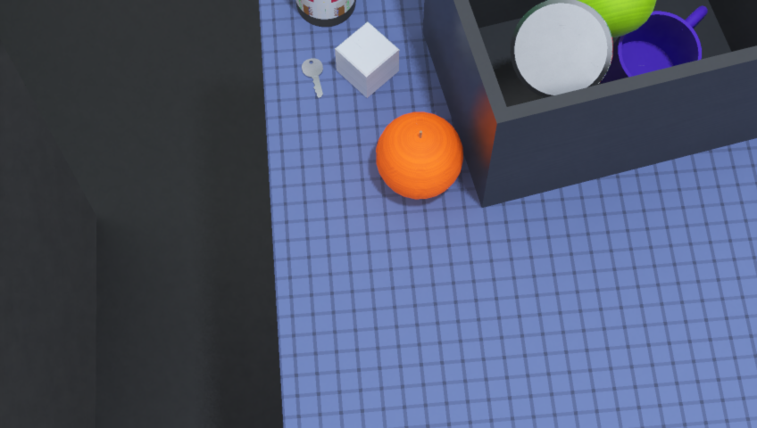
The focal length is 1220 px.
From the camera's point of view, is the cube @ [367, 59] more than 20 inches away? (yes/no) Yes.
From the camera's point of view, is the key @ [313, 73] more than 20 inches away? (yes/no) Yes.
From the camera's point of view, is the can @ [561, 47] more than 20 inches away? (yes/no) Yes.
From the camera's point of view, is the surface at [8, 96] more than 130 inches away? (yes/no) No.
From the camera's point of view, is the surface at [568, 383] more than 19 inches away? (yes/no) Yes.
